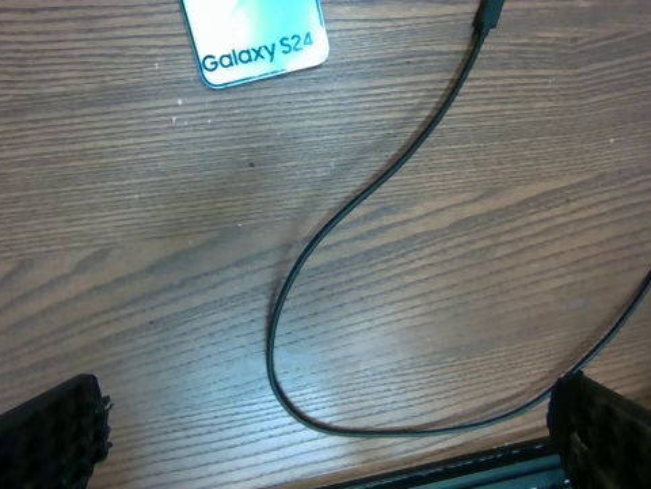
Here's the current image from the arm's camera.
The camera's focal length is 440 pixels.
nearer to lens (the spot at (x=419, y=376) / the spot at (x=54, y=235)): The spot at (x=54, y=235)
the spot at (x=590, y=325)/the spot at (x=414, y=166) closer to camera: The spot at (x=414, y=166)
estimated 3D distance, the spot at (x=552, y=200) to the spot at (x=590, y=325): 10.6 centimetres
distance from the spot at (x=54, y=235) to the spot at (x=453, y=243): 25.3 centimetres
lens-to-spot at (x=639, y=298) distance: 33.1 centimetres
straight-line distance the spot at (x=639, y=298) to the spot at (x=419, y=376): 17.7 centimetres
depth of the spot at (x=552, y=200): 30.7 centimetres
